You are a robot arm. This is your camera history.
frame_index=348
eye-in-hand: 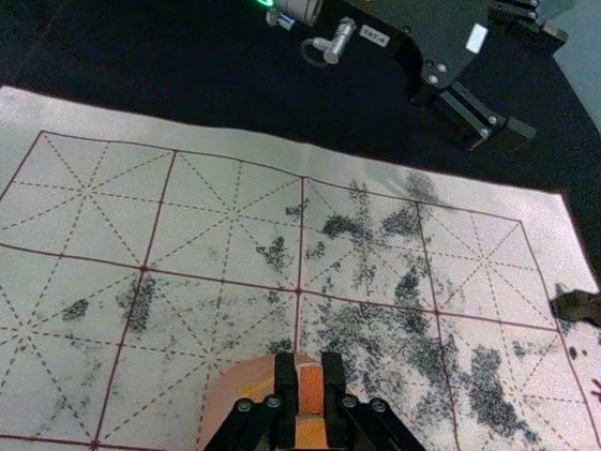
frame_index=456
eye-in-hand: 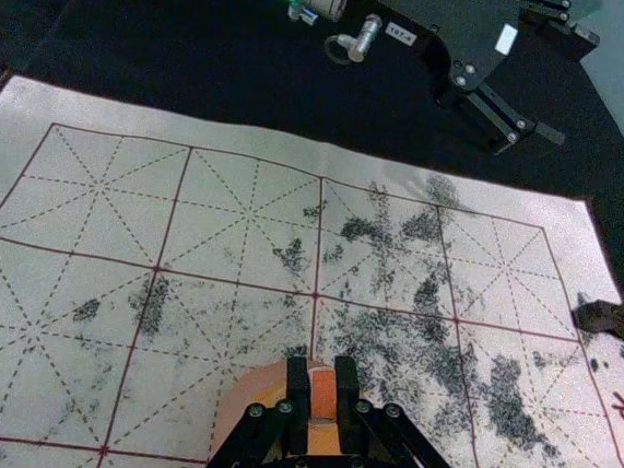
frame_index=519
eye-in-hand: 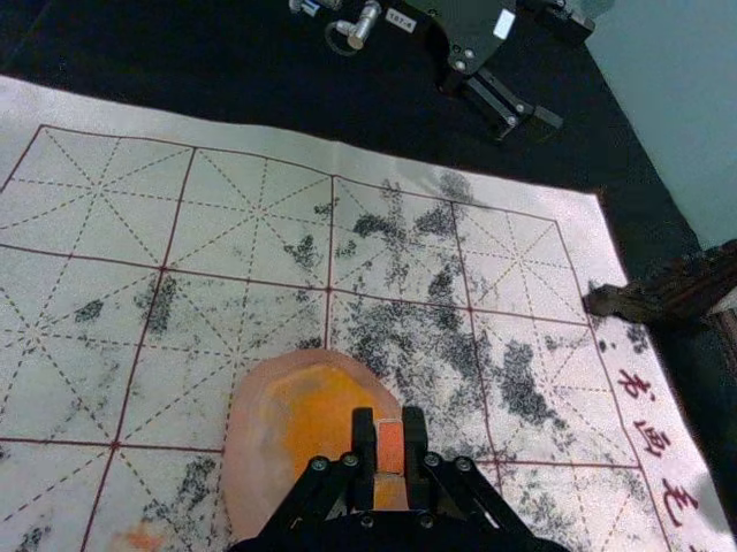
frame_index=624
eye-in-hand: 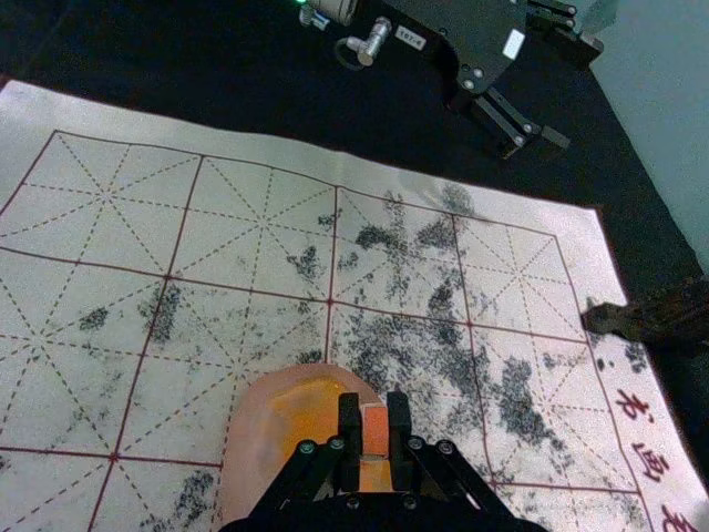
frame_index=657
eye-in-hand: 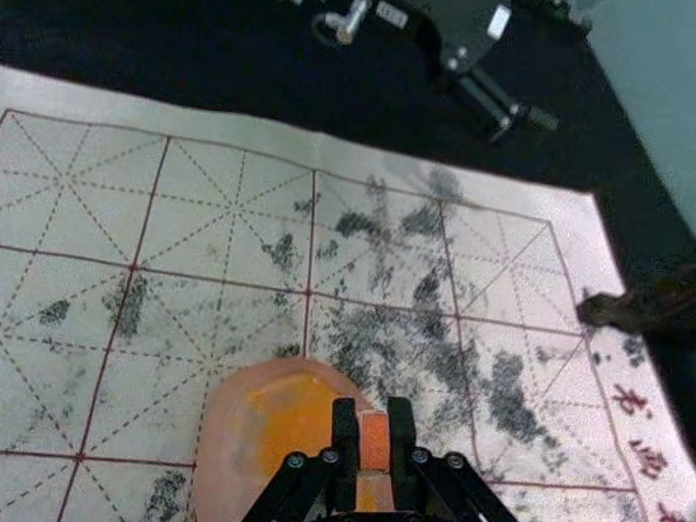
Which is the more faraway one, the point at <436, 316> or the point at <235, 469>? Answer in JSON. {"answer": "point at <436, 316>"}
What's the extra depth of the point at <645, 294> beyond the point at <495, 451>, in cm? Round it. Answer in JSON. {"answer_cm": 5}
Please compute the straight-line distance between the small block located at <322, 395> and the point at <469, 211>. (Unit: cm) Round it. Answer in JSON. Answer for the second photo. {"answer_cm": 25}
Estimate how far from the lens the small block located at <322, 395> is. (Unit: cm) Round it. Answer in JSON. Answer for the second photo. {"answer_cm": 15}
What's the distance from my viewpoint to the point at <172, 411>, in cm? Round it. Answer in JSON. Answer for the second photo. {"answer_cm": 22}
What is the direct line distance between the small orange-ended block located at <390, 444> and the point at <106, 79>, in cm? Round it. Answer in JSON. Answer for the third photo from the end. {"answer_cm": 34}
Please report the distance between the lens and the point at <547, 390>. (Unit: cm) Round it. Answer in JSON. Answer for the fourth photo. {"answer_cm": 29}
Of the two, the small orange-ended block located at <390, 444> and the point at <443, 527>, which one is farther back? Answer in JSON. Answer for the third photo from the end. {"answer": "small orange-ended block located at <390, 444>"}
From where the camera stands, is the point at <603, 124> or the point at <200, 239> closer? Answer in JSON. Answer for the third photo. {"answer": "point at <200, 239>"}
